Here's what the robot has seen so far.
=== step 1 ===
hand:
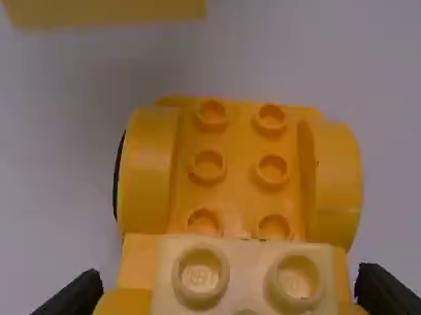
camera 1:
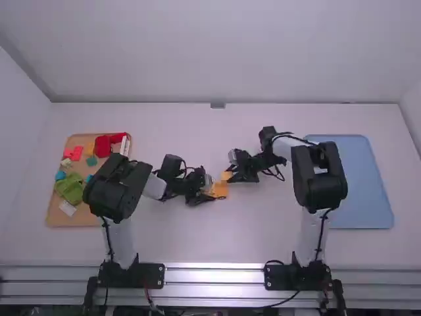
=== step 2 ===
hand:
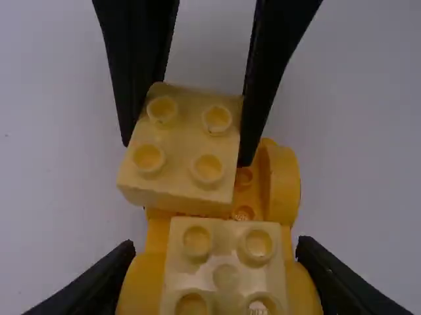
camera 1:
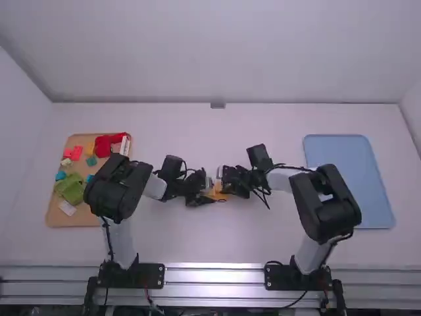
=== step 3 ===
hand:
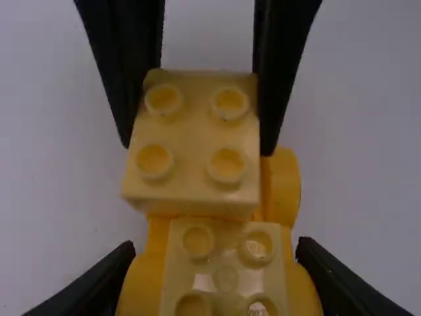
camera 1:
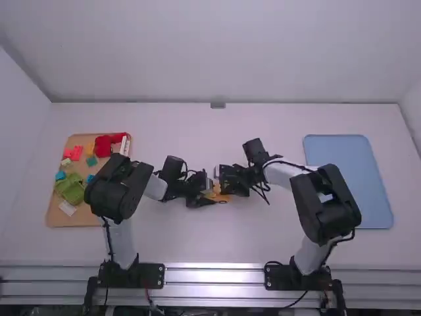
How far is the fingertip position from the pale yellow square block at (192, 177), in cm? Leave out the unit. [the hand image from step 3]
4.4

